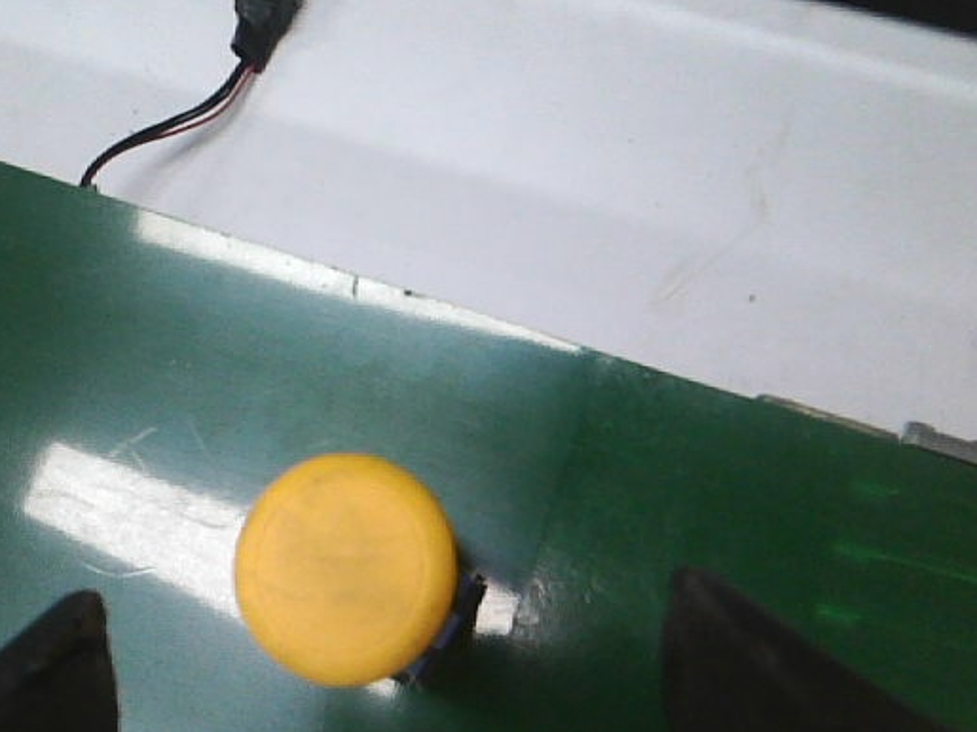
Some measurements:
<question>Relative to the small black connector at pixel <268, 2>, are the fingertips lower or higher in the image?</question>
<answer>The fingertips are lower in the image.</answer>
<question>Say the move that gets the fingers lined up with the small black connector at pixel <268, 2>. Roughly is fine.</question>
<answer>Translate 2in to the left and 3in up.</answer>
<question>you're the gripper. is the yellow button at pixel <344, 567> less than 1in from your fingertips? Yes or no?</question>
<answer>No</answer>
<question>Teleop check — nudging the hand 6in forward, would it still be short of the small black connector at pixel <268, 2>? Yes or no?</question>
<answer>Yes</answer>
